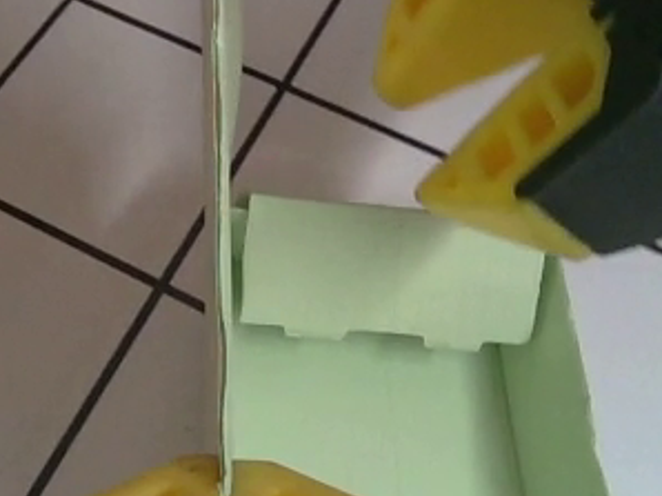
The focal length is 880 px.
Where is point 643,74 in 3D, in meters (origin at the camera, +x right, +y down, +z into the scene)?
(0.057, -0.032, 0.170)

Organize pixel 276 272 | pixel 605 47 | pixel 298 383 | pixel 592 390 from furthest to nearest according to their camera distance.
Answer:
pixel 592 390 → pixel 298 383 → pixel 276 272 → pixel 605 47

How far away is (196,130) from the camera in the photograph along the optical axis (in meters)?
0.336

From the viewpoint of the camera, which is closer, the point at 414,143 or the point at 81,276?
the point at 81,276

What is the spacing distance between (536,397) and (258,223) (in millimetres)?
102

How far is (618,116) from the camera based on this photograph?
173 mm

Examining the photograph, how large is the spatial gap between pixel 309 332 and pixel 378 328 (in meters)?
0.021

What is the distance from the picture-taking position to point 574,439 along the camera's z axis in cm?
26.3

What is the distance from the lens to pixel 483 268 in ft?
0.907

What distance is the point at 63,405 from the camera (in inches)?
10.98

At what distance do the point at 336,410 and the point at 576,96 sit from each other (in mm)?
139

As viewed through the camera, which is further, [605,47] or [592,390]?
[592,390]

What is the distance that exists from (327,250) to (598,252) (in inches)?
3.23

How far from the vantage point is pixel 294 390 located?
0.943 ft

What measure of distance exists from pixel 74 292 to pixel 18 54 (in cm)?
10.9

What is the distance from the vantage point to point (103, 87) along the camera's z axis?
33.8 centimetres

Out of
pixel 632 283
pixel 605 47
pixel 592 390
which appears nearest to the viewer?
pixel 605 47

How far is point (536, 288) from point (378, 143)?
95 mm

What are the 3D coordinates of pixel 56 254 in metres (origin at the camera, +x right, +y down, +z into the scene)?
(-0.097, 0.003, 0.303)

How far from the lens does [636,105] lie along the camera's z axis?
6.70 inches

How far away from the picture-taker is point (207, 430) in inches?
11.14

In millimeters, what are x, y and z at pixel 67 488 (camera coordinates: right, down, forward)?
(-81, 74, 268)

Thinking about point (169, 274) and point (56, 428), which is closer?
point (56, 428)
